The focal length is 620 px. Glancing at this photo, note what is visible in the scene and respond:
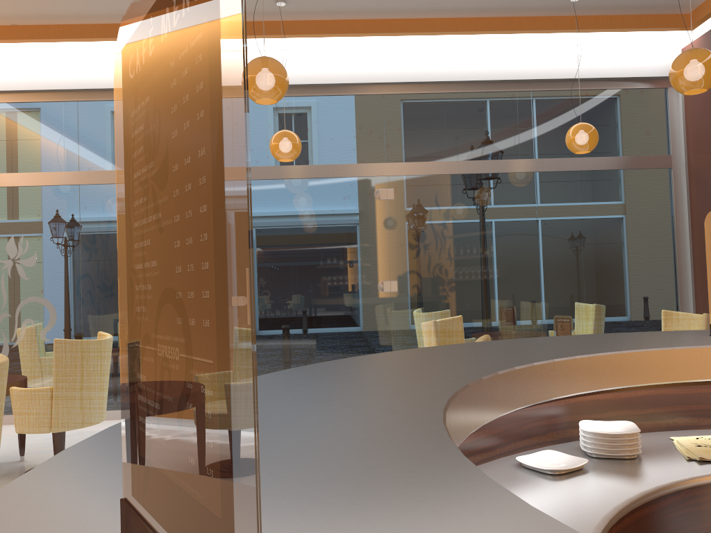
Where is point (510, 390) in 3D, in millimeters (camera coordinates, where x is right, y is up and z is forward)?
(355, -284, 1410)

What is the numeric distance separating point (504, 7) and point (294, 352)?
4098 mm

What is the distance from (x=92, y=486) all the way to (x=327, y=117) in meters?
6.31

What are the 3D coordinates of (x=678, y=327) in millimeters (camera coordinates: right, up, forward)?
(2686, -511, 5116)

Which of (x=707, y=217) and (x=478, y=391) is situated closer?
(x=478, y=391)

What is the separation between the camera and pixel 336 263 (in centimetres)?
663

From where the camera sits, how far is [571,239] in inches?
266

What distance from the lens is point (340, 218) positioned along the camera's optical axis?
6.65m

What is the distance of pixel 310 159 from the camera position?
21.9 feet

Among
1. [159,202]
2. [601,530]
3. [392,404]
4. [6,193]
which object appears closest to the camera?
[159,202]

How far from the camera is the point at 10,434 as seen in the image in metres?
5.95

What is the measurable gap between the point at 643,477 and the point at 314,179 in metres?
5.50

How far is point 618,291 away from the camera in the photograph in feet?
22.2

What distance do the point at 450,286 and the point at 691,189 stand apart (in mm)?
2832

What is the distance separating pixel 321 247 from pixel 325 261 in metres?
0.17

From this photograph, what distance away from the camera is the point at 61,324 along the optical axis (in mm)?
6491

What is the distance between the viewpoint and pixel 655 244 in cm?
679

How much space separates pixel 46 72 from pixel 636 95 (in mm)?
6394

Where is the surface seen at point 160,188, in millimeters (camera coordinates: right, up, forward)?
(-125, 50, 395)

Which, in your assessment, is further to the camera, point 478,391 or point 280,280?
point 280,280

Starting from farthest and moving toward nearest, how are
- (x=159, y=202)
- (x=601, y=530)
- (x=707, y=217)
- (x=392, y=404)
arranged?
(x=707, y=217)
(x=601, y=530)
(x=392, y=404)
(x=159, y=202)

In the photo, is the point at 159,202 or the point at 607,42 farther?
the point at 607,42

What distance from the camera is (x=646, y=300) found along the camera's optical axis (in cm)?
676
